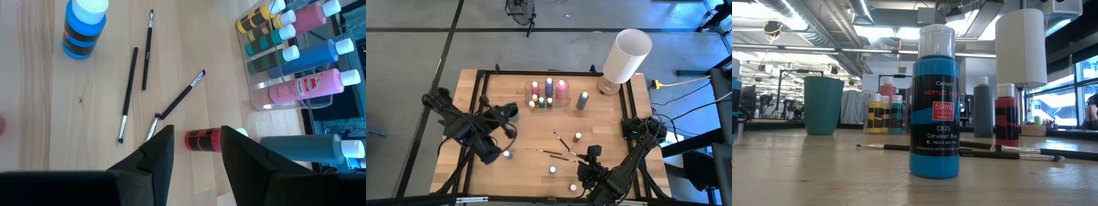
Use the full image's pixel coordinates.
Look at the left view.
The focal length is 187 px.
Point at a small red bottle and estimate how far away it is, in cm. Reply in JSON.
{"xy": [203, 140], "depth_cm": 26.3}
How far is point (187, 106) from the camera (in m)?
0.315
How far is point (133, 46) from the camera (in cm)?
27.8
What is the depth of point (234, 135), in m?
0.089
